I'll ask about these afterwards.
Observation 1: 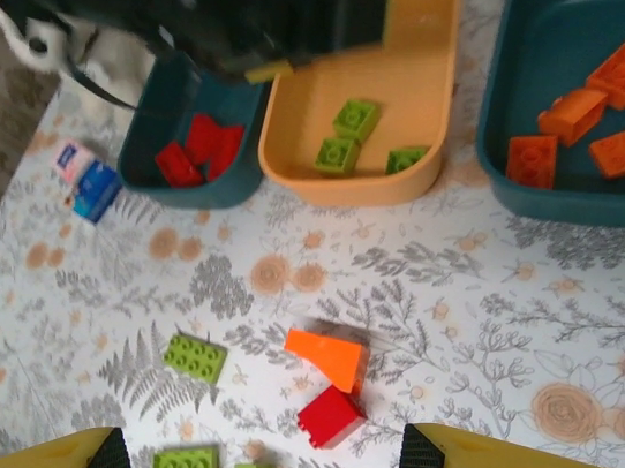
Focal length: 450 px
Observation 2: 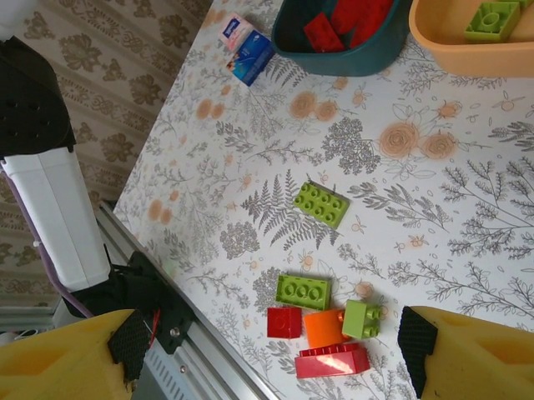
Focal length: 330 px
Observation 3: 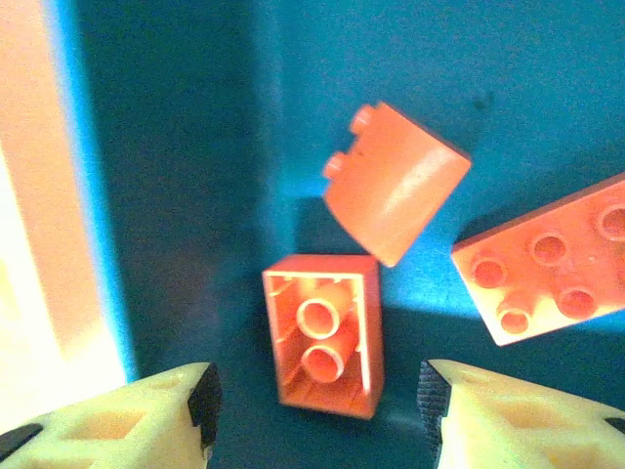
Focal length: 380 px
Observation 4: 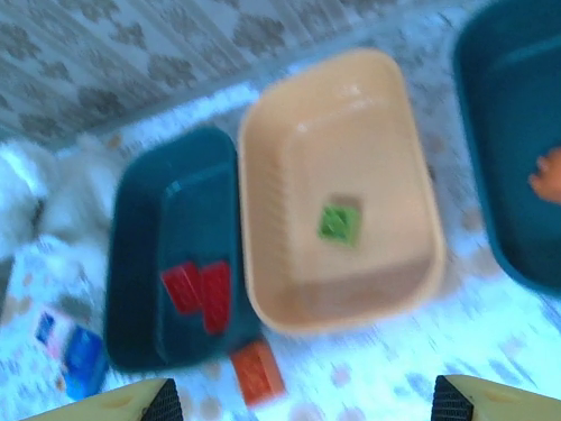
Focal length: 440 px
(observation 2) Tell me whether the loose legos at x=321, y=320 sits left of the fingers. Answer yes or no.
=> No.
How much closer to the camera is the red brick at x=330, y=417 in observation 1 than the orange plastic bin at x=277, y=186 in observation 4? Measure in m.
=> 0.108m.
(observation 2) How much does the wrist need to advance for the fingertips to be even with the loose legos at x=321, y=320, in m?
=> 0.169m.
